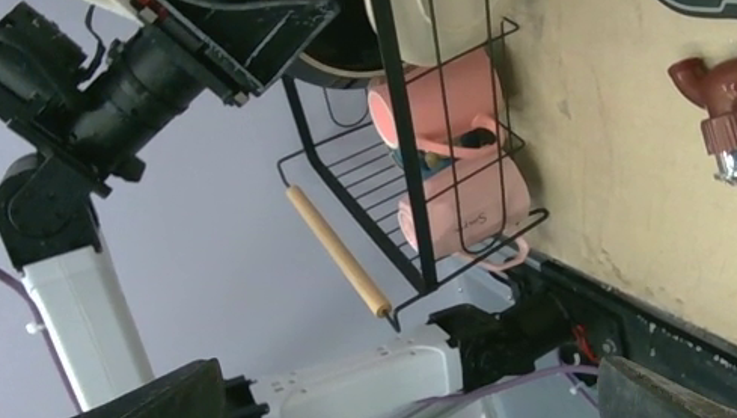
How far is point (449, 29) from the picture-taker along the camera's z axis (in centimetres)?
48.1

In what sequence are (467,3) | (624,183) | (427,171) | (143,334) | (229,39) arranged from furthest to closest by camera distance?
(143,334) → (427,171) → (624,183) → (467,3) → (229,39)

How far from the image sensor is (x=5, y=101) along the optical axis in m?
0.45

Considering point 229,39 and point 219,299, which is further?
point 219,299

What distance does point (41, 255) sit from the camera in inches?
18.99

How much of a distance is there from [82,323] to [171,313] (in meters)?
0.36

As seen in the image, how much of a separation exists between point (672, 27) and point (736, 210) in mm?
130

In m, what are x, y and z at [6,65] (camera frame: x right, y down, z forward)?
(-0.235, -0.093, 0.439)

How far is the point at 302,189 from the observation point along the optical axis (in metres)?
0.82

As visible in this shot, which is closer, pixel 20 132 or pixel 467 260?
pixel 20 132

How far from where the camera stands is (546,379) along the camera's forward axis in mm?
844

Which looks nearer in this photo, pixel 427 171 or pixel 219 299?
pixel 427 171

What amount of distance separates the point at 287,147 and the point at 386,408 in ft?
1.23

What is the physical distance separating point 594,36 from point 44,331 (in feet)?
1.53

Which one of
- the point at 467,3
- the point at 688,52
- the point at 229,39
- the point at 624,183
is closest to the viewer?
the point at 688,52

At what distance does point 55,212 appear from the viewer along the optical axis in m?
0.47

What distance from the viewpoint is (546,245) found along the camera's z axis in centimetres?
69.9

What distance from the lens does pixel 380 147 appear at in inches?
34.82

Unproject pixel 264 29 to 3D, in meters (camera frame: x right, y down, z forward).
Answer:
(-0.070, -0.122, 0.450)

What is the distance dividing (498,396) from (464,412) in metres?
0.24

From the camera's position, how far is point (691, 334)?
0.54 meters

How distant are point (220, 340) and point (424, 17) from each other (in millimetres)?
578

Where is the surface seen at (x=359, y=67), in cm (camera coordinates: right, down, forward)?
(-0.6, -10.9, 50.6)
